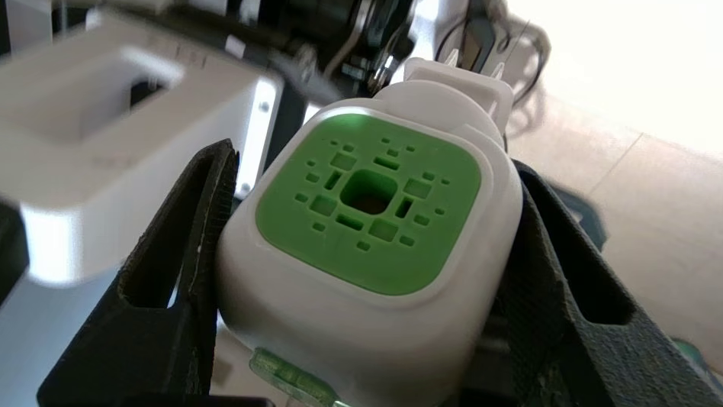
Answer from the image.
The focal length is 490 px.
**Question:** Depth check: is point 1,275 in front of point 649,64 from the camera's point of view? (yes/no)
**Answer:** yes

**Question:** Determine the distance from point 1,275 to point 345,249.
**Answer:** 10.1 inches

**Question:** How far from point 670,314 is point 241,249?
**Answer:** Looks like 61.0 inches.

**Question:** In the actual world, point 152,161 is how far from point 649,64?
**Answer:** It's about 41.3 inches.

**Question:** Does point 670,314 appear closer to the camera than point 152,161 in this picture? (yes/no)
**Answer:** no

**Question:** Estimate depth: point 241,249.
**Answer:** 3.5 inches from the camera.

**Question:** which one is more distant point 345,249 or point 30,160
**Answer:** Point 30,160 is deeper.

